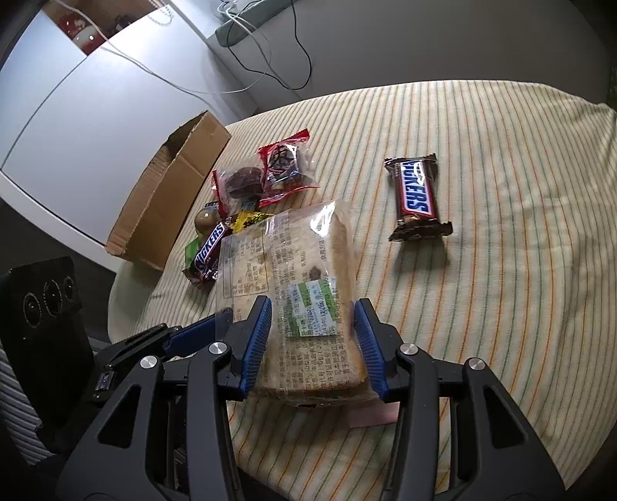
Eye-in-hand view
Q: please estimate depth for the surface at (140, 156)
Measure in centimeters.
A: roughly 41.9 centimeters
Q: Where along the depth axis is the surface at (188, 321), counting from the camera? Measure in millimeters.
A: roughly 206 millimeters
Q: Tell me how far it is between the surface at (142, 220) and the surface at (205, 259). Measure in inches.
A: roughly 4.7 inches
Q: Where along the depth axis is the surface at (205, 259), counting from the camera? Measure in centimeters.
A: roughly 20.6 centimeters
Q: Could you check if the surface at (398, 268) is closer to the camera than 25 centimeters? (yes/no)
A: yes
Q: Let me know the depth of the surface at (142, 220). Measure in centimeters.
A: roughly 23.6 centimeters
